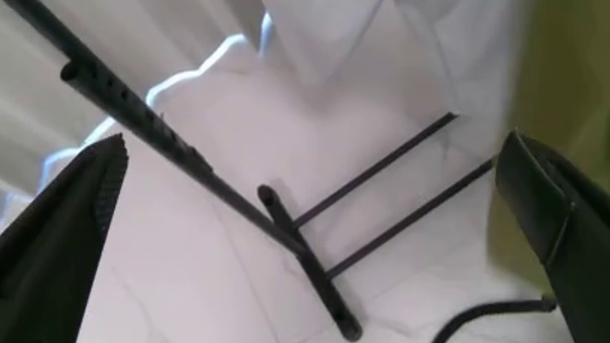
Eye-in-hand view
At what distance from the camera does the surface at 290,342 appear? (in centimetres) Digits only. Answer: 105.7
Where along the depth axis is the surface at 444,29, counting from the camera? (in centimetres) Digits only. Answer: 69.4
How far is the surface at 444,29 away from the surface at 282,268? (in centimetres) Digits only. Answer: 65.8
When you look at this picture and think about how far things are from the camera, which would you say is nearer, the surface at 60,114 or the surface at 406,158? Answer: surface at 406,158
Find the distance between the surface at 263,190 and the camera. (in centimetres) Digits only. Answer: 119.6
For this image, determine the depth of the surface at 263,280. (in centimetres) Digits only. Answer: 113.1
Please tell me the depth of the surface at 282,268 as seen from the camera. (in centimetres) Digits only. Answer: 112.9
